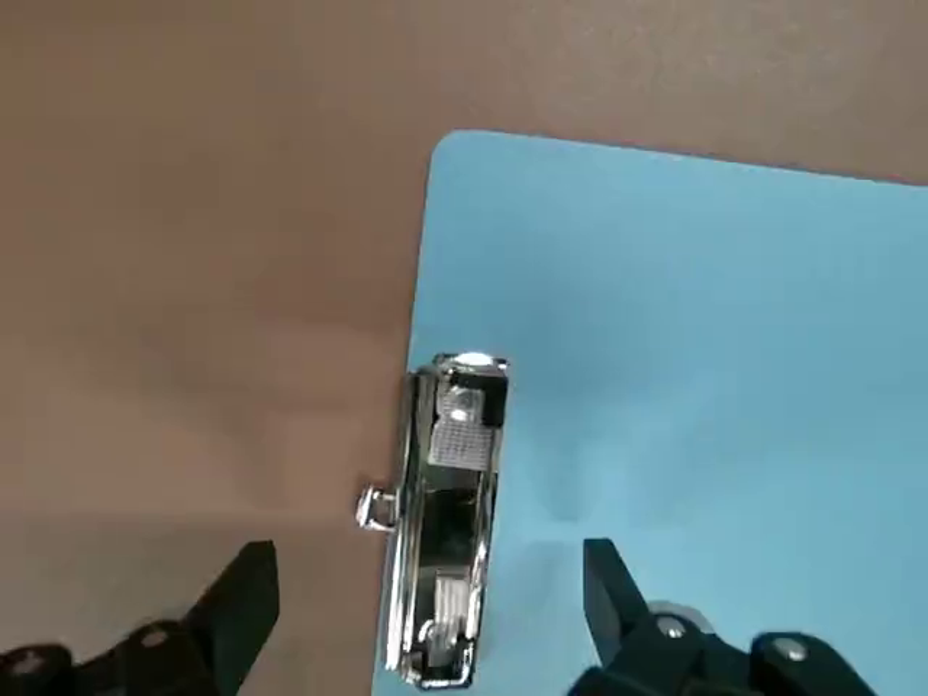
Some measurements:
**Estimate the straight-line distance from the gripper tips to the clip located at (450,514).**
0.010 meters

